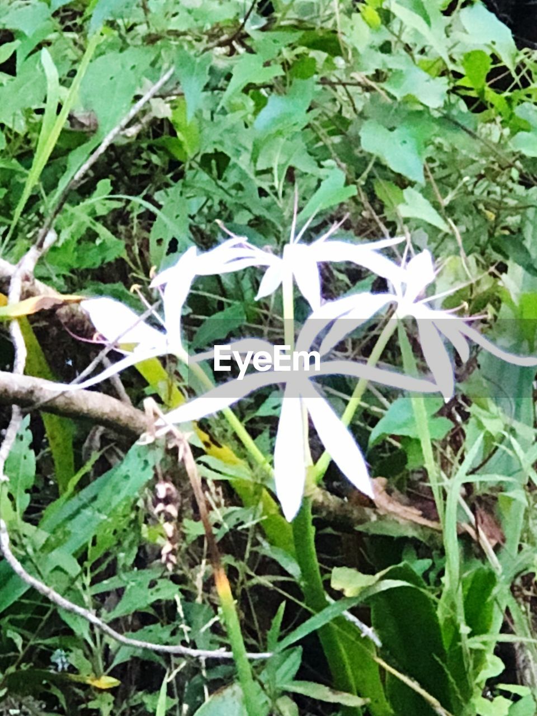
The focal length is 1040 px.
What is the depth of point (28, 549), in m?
1.05
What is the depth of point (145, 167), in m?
1.37
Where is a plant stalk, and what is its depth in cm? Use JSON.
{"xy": [422, 423], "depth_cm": 94.7}
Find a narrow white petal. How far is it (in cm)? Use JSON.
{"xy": [290, 457], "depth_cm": 78.2}
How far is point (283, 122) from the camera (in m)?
1.07
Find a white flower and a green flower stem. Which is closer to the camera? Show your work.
White flower: at (296, 418), depth ≈ 78.8 cm
Green flower stem: at (307, 540), depth ≈ 88.9 cm
Depths: 78.8 < 88.9
Closer to the camera: white flower
